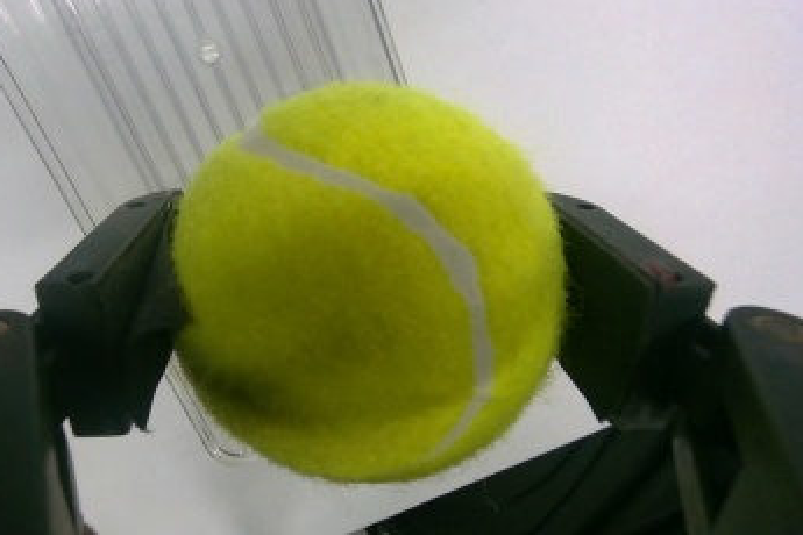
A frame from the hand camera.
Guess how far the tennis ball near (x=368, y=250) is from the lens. 2.9 inches
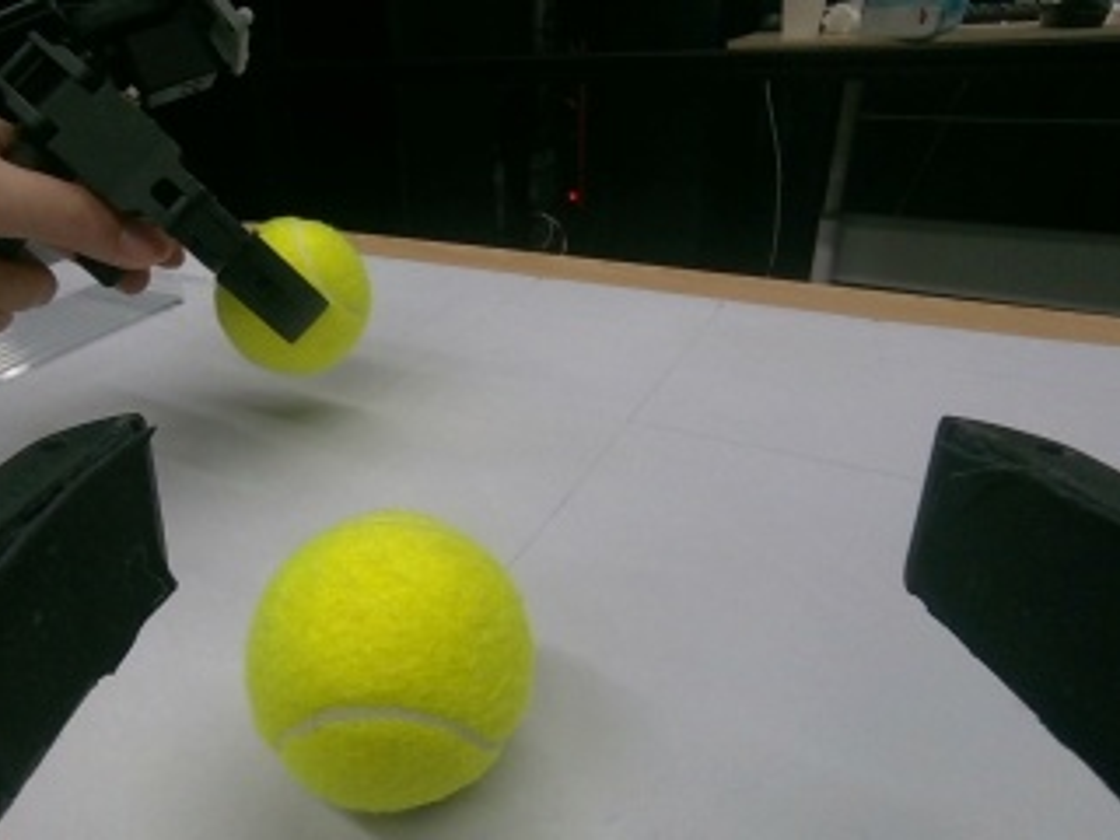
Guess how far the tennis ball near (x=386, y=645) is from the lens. 5.9 inches
